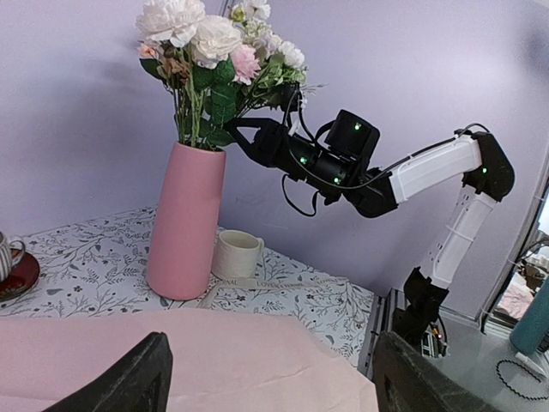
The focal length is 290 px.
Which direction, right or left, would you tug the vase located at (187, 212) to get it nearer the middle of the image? right
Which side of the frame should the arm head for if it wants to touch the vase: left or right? left
